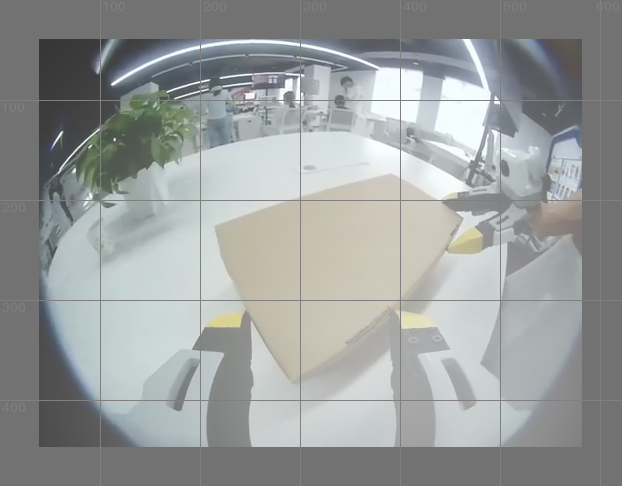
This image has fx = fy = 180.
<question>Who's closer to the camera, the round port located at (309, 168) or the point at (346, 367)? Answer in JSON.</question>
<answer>{"result": "point at (346, 367)"}</answer>
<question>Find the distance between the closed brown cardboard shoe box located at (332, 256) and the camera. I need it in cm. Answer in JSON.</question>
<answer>{"result_cm": 14.5}</answer>
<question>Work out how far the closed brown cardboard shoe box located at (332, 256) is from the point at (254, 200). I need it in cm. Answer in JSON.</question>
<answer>{"result_cm": 28.5}</answer>
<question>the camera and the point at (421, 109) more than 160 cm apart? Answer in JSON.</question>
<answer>{"result": true}</answer>
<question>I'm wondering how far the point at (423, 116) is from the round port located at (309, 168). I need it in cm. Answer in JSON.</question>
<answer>{"result_cm": 518.8}</answer>
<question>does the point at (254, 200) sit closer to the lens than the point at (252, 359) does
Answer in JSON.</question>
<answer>{"result": false}</answer>
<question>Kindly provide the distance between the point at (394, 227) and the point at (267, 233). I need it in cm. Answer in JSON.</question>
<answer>{"result_cm": 12.9}</answer>
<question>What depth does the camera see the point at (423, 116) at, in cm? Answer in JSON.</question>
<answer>{"result_cm": 349.8}</answer>
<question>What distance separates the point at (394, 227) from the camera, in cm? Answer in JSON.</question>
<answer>{"result_cm": 18.0}</answer>
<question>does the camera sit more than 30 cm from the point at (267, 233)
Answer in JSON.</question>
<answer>{"result": false}</answer>
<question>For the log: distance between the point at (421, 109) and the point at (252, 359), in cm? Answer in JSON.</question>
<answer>{"result_cm": 570.5}</answer>
